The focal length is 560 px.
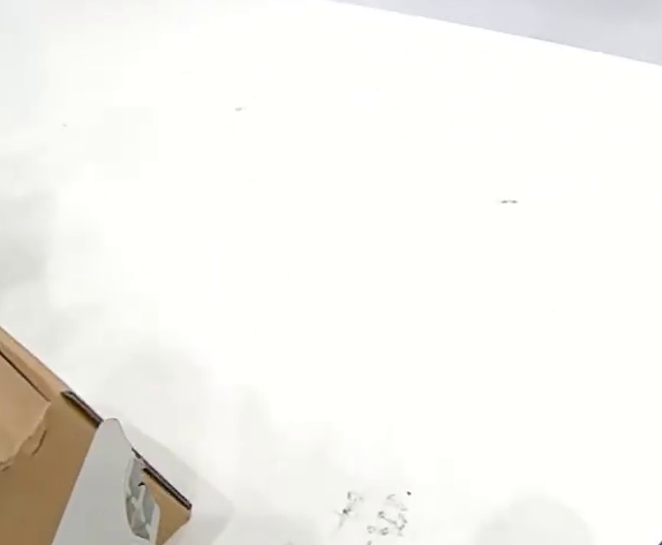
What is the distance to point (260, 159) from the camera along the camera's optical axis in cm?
33.3

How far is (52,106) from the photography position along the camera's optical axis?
16.27 inches

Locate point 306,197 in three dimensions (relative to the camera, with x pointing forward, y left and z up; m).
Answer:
(0.304, 0.016, 0.033)

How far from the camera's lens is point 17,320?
0.283m

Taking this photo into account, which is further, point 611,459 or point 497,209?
point 497,209

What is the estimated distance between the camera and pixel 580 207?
0.263m

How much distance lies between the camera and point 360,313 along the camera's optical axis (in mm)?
244

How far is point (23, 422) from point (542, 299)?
0.610 ft

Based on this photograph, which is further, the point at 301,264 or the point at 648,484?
the point at 301,264

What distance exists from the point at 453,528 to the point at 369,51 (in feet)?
1.028

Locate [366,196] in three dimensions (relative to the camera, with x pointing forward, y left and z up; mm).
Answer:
(296, -14, 34)

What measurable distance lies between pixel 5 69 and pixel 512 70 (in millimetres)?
356

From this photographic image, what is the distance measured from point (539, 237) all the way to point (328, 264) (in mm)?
99

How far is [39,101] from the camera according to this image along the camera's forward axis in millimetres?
422

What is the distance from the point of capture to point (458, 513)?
0.175m

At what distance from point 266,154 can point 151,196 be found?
64 mm

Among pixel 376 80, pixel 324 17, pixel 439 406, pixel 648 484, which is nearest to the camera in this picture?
pixel 648 484

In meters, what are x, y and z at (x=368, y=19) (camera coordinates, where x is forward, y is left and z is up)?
(0.419, -0.022, 0.166)

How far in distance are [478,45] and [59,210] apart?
0.263m

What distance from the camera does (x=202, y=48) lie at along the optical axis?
429 mm

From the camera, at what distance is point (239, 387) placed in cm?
23.0

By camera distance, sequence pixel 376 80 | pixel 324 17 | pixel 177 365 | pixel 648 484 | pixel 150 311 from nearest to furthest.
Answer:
1. pixel 648 484
2. pixel 177 365
3. pixel 150 311
4. pixel 376 80
5. pixel 324 17
